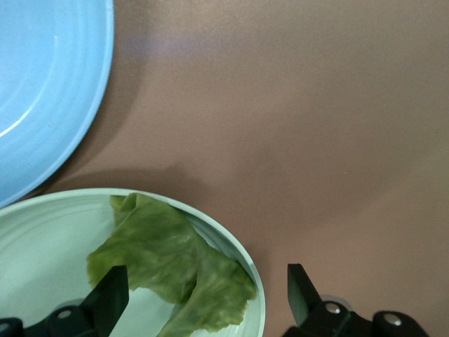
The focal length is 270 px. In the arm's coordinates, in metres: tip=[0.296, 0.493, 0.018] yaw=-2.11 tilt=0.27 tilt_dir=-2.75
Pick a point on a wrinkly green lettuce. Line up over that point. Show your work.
Wrinkly green lettuce: at (167, 258)
Where the gripper would land: (208, 268)
Gap right in the picture ≈ -0.024 m
Gap up in the picture ≈ 0.016 m
Picture right, in the arm's axes = (cos(yaw), sin(yaw)) = (cos(-2.11), sin(-2.11)) = (-0.513, -0.858)
Picture up, in the arm's axes = (-sin(yaw), cos(yaw)) = (0.858, -0.513)
Move = gap right × picture right + gap up × picture up = -0.024 × (-0.513, -0.858) + 0.016 × (0.858, -0.513) = (0.026, 0.012) m
Target = tip + move = (0.296, 0.493) + (0.026, 0.012) = (0.322, 0.505) m
Length of the move = √(0.026² + 0.012²) = 0.029 m
Lined up to begin with (within 0.02 m)? 0.029 ≥ 0.02, so no
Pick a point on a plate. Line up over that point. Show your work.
Plate: at (50, 232)
Where the gripper would land: (208, 268)
Gap right in the picture ≈ -0.088 m
Gap up in the picture ≈ 0.028 m
Picture right, in the arm's axes = (cos(yaw), sin(yaw)) = (cos(-2.11), sin(-2.11)) = (-0.513, -0.858)
Picture up, in the arm's axes = (-sin(yaw), cos(yaw)) = (0.858, -0.513)
Move = gap right × picture right + gap up × picture up = -0.088 × (-0.513, -0.858) + 0.028 × (0.858, -0.513) = (0.069, 0.061) m
Target = tip + move = (0.296, 0.493) + (0.069, 0.061) = (0.365, 0.554) m
Length of the move = √(0.069² + 0.061²) = 0.092 m
Lined up to begin with (within 0.02 m)? 0.092 ≥ 0.02, so no
